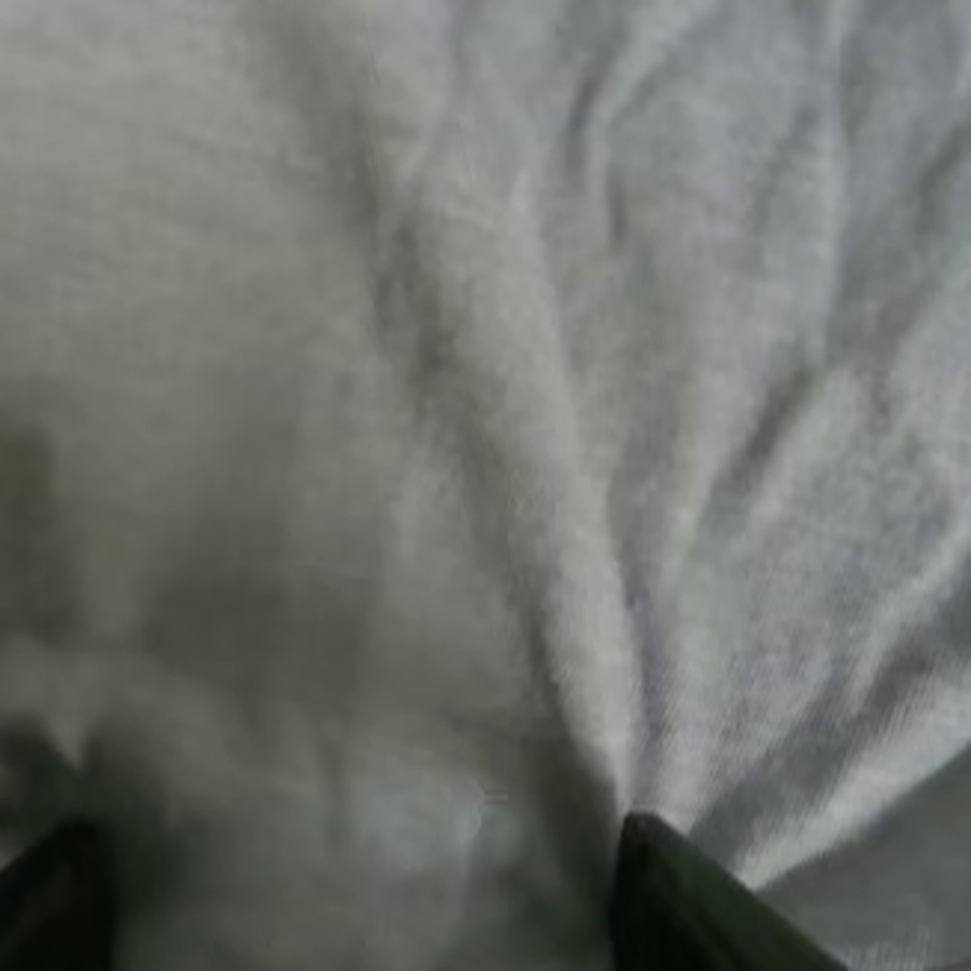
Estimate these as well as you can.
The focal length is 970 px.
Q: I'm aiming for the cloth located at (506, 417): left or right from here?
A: right
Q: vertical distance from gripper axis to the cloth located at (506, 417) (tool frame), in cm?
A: up: 4.2
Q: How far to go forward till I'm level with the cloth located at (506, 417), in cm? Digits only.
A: 1.3
